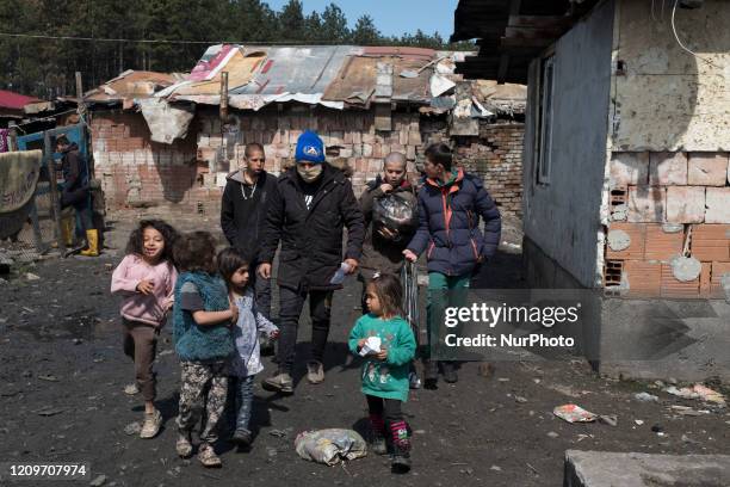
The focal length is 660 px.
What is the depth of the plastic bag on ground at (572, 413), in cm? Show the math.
Opposite edges: (553, 414), (595, 414)
True size ≈ 28.8 cm
Apparent size = 595 - 553 = 42 px
Depth = focal length × true size / apparent size = 660 × 28.8 / 42 = 452.6 cm
